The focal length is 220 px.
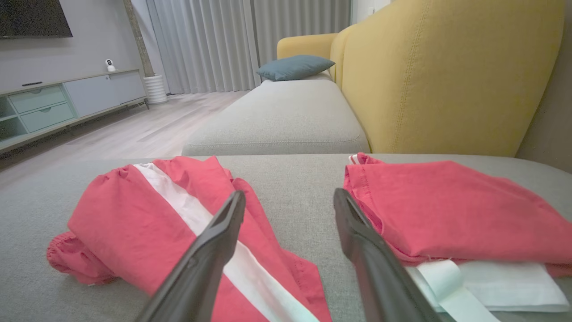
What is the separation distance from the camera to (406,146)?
517mm

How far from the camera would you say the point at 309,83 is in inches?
51.70

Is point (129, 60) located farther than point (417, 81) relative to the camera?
Yes

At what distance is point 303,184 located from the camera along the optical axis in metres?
0.314

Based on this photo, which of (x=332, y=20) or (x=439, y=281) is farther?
(x=332, y=20)

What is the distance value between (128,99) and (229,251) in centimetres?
321.3

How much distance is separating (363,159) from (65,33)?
316.9cm

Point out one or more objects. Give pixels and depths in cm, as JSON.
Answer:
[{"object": "yellow backrest", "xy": [447, 75], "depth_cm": 42.3}]

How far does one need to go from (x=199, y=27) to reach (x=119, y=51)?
3.878 ft

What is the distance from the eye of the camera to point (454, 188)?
21.2 centimetres

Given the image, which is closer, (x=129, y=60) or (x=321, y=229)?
(x=321, y=229)

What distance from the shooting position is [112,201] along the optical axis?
0.202 m

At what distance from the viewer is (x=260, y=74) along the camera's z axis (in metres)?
1.810

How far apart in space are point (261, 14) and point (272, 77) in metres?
2.238

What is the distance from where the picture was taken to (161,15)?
3226mm

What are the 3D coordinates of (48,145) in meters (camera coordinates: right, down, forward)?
(-2.095, -0.296, 1.847)

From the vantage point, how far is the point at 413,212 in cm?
19.7

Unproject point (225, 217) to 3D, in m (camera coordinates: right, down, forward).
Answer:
(-0.024, 0.016, 0.089)
